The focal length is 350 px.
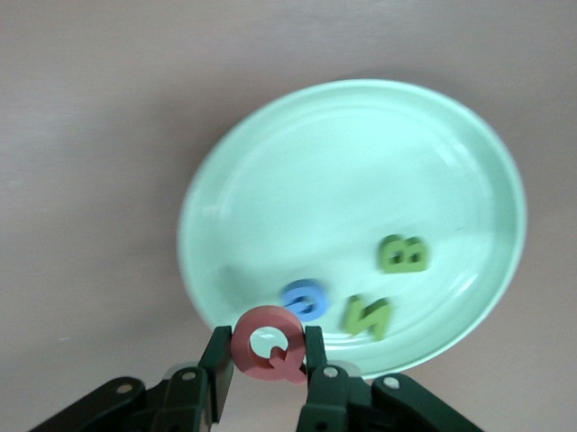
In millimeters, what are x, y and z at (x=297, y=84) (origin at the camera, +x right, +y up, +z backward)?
(4, 73, -189)

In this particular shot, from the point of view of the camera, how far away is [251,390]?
0.284 m

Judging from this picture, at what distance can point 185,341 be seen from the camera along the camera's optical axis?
262mm

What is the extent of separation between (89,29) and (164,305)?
0.575 ft

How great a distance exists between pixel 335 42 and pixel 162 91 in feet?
0.316

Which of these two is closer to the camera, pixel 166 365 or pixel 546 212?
pixel 546 212

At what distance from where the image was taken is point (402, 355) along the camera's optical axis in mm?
243

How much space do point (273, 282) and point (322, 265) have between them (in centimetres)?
3.5

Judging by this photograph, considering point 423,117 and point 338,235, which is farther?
point 338,235

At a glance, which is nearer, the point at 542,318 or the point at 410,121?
the point at 410,121

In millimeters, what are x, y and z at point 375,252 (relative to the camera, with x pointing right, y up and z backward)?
(56, -23, -229)

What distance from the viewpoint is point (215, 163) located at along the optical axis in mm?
182

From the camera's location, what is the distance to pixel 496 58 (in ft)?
0.604

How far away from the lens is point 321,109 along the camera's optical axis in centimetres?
18.5

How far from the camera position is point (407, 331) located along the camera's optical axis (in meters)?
0.246

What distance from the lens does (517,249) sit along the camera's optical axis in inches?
7.89

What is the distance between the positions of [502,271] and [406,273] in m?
0.057
